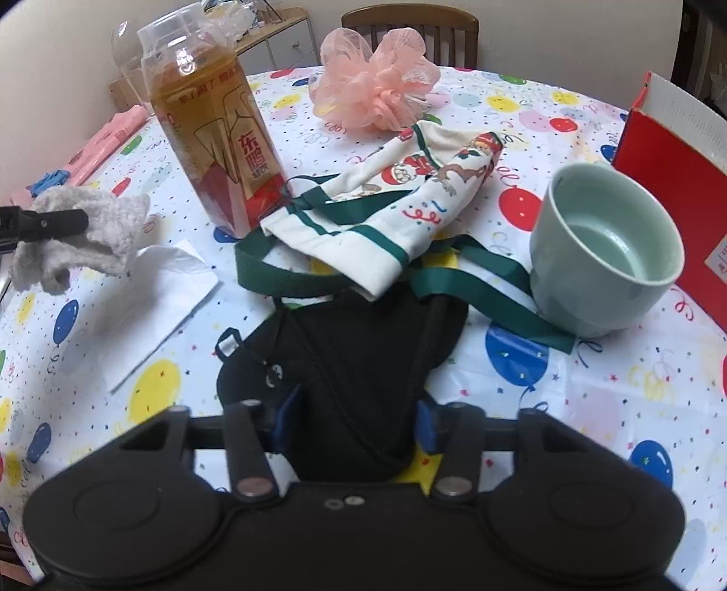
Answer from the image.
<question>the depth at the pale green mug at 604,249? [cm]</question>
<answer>Roughly 17.8 cm.</answer>
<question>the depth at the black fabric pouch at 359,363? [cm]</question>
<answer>Roughly 17.0 cm.</answer>
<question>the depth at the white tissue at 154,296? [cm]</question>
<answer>Roughly 24.0 cm.</answer>
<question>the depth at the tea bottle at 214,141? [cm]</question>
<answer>Roughly 18.2 cm.</answer>
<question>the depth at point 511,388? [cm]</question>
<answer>Roughly 16.6 cm.</answer>
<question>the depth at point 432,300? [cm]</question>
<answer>Roughly 17.3 cm.</answer>
